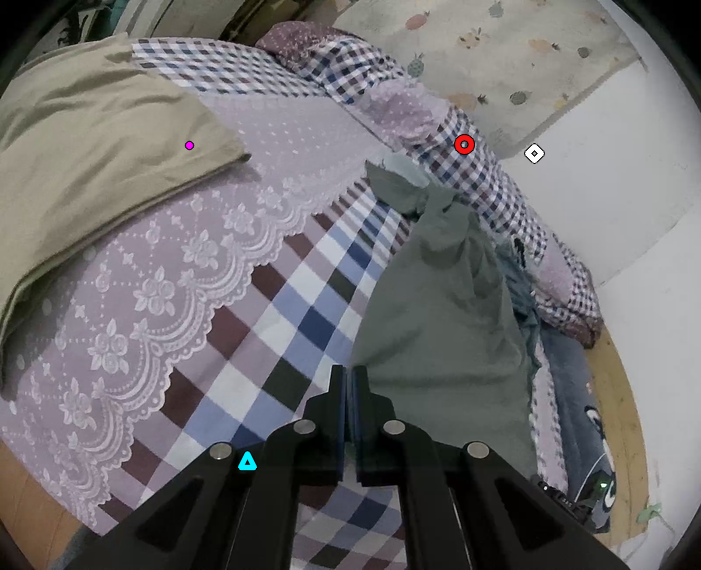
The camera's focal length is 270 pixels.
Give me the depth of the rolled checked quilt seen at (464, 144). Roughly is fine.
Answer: The camera is 68 cm from the rolled checked quilt seen at (464, 144).
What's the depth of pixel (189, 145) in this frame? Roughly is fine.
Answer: I'd estimate 15 cm.
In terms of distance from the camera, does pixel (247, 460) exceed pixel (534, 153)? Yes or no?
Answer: No.
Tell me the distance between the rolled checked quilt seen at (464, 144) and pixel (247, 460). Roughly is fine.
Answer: Approximately 92 cm.
